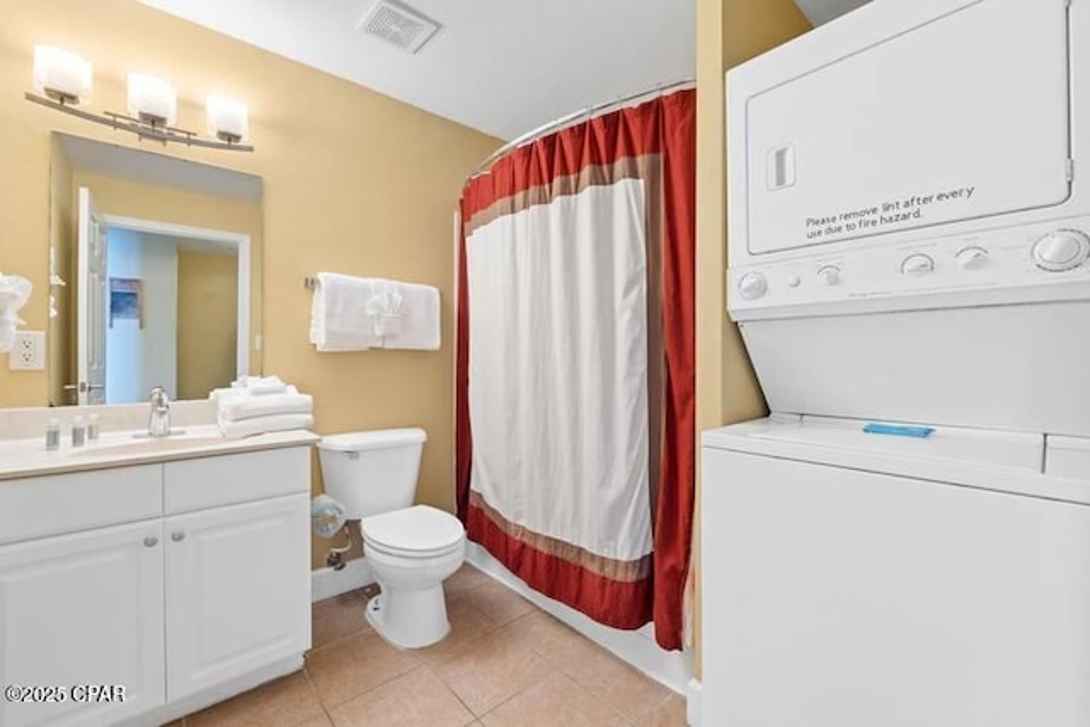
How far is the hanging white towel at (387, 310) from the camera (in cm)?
220.1
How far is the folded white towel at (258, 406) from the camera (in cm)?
173.3
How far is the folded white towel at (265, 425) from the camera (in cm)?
170.7
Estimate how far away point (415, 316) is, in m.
2.332
